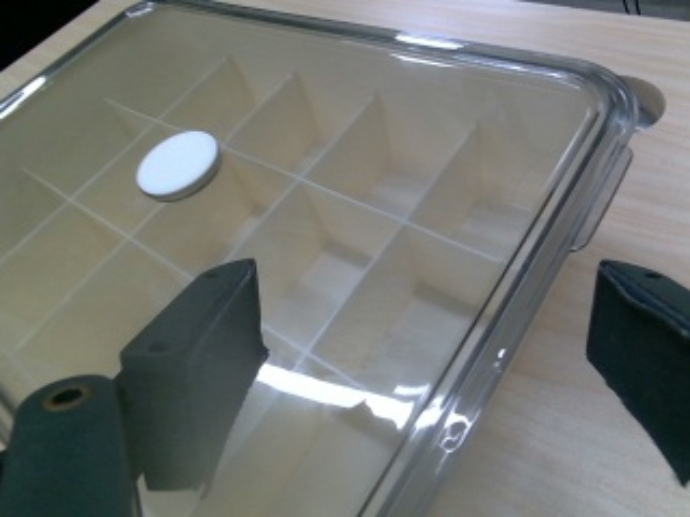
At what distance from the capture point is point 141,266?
22.6 cm

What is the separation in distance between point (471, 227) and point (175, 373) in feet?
0.613

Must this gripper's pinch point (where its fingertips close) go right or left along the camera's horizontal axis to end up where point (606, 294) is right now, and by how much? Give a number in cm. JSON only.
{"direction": "right", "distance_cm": 3.2}

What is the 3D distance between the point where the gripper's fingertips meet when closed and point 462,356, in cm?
2.1

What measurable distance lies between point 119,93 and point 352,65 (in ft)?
0.520

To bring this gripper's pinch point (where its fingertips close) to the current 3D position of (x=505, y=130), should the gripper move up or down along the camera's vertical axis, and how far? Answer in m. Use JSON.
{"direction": "up", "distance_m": 0.062}

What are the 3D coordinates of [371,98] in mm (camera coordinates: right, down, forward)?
(14, -80, 232)

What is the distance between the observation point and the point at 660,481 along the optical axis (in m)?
0.155

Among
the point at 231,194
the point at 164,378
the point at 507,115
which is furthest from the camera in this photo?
the point at 231,194

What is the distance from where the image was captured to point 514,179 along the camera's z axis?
0.216m

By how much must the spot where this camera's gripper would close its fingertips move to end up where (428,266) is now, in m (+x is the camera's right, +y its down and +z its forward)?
(0.018, -0.003, 0.089)

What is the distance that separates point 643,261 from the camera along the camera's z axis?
0.200 metres

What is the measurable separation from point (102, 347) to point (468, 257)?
6.81 inches

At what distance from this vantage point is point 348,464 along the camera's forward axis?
0.190 m

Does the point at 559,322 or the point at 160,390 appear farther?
the point at 559,322

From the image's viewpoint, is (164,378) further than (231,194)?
No

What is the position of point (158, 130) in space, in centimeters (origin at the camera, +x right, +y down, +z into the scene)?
(-10.5, -7.3, 27.5)

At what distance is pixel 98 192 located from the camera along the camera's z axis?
0.263 metres

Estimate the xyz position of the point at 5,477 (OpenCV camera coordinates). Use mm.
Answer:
(-36, 23, 53)

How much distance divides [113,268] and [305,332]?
0.092 metres

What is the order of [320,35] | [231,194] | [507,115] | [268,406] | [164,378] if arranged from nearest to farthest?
[164,378] → [268,406] → [507,115] → [320,35] → [231,194]

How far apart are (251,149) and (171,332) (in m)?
0.196

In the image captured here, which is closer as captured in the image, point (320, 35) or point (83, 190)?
point (320, 35)

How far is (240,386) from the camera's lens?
0.289ft

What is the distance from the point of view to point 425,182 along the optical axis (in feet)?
0.827

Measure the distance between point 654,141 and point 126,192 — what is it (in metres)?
0.285

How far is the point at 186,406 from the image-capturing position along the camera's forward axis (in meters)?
0.070
